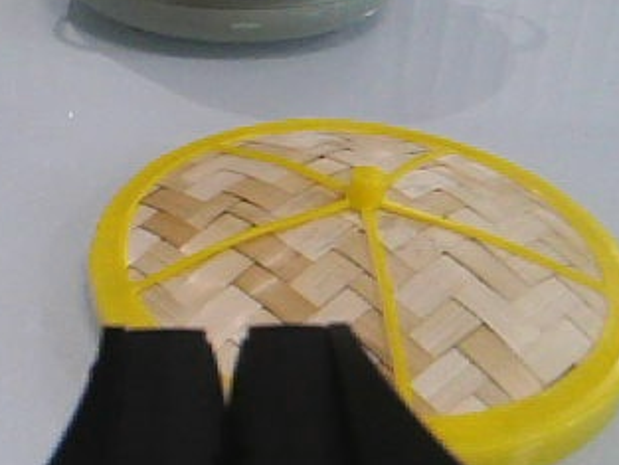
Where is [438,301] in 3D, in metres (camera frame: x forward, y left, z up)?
(0.361, -0.046, -0.024)

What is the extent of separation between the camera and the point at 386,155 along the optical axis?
0.449 meters

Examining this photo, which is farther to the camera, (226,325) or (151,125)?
(151,125)

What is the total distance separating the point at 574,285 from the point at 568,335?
3.0cm

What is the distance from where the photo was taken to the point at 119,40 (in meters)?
0.609

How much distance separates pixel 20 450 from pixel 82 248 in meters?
0.116

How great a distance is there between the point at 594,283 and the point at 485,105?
0.651 ft

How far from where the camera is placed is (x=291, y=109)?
1.794 feet

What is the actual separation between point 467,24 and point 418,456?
617 millimetres

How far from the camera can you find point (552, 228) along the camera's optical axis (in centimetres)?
42.2

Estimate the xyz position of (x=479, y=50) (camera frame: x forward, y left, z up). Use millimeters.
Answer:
(637, -110, 118)

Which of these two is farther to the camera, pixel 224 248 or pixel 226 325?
pixel 224 248

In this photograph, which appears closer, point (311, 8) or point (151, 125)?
point (151, 125)

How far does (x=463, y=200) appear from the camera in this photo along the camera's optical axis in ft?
1.368

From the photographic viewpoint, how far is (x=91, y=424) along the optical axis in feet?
0.310

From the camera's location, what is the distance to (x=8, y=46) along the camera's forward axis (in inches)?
23.18

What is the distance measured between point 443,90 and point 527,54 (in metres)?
0.084

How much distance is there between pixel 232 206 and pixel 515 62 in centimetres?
29.3

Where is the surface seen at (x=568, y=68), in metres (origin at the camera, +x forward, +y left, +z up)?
(0.623, -0.162, 0.104)

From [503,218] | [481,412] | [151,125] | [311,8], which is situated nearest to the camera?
[481,412]

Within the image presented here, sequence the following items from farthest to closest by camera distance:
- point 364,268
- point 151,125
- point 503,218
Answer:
point 151,125 > point 503,218 > point 364,268

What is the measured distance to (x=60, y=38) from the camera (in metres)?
0.606

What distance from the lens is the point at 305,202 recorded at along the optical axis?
398 millimetres
